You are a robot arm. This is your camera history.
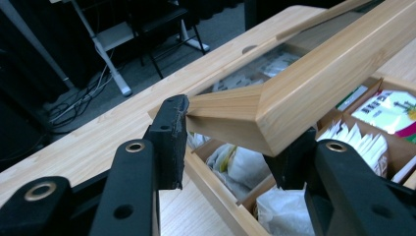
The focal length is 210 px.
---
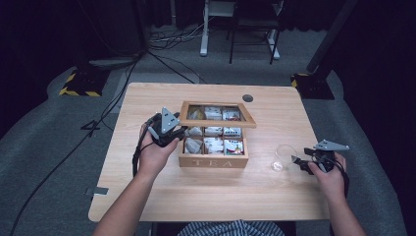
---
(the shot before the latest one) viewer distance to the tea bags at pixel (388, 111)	20.8cm.
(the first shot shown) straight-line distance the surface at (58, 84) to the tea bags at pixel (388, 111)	229.9cm.
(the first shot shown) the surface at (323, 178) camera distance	6.9cm.
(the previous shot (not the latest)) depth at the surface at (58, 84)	190.1cm.
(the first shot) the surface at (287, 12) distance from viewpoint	58.5cm.
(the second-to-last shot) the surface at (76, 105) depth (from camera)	175.4cm.
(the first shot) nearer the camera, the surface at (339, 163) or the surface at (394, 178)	The surface at (339, 163).
